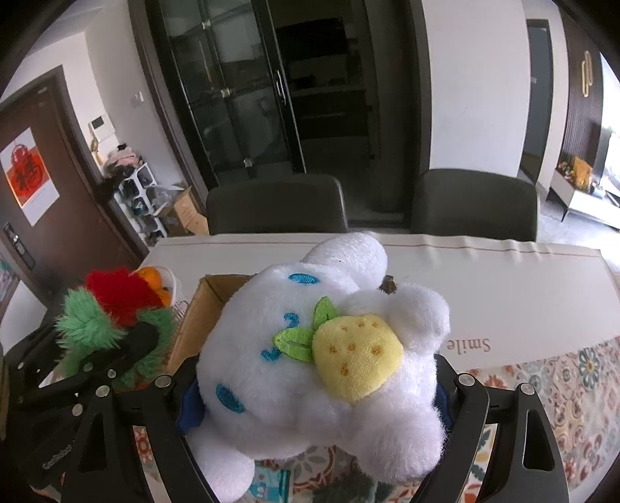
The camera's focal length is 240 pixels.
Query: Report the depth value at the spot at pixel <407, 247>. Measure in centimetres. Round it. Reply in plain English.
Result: Roughly 47 cm from the viewpoint.
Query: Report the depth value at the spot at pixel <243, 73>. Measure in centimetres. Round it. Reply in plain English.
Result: Roughly 96 cm from the viewpoint.
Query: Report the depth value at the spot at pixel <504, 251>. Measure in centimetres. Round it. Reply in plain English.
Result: Roughly 41 cm from the viewpoint.
